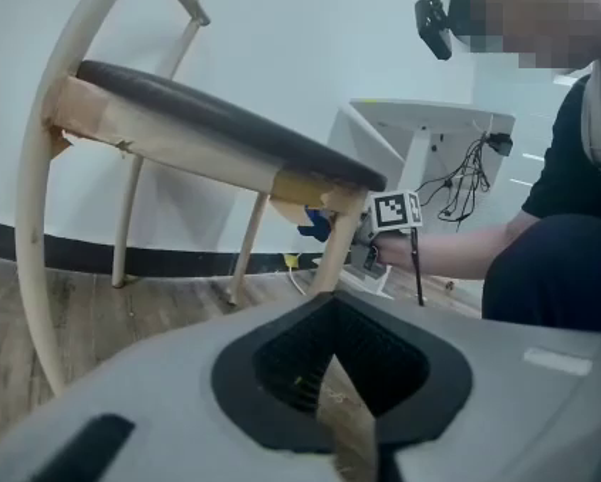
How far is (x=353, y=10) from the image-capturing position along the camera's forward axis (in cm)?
54.1

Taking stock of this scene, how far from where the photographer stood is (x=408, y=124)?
670mm

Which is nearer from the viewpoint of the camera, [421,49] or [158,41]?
[158,41]

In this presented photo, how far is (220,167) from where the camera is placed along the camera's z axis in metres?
0.160

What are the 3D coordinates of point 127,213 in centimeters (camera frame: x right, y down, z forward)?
(-39.4, -4.3, 42.4)

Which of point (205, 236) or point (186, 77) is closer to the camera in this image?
point (186, 77)

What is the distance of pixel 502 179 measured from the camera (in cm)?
115.2

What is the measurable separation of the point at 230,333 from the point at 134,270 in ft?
2.006

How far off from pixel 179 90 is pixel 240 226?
23.31 inches

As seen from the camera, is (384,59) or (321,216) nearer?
(321,216)

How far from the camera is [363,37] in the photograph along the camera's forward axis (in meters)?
0.637

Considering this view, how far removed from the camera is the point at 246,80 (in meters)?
0.489

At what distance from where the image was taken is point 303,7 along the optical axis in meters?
0.446

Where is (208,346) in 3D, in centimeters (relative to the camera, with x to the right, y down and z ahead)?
(-3.3, 3.8, 7.4)

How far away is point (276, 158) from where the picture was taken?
0.171m

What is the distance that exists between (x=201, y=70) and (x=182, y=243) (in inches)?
18.55

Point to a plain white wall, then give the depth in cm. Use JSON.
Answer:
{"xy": [290, 0], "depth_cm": 41.4}

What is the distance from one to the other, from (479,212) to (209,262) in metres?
1.740

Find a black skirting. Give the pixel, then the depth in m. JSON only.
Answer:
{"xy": [185, 258], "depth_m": 0.612}
